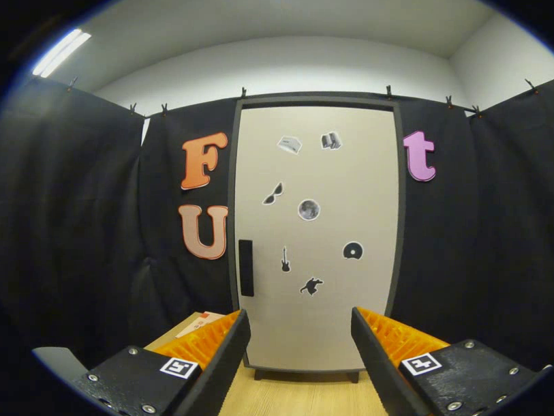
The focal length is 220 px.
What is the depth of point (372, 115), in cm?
39.0
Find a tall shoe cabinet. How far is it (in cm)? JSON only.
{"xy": [318, 237], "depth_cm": 42.3}
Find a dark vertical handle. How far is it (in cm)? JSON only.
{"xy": [246, 267], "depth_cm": 43.0}
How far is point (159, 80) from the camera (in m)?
1.08
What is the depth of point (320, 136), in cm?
40.6
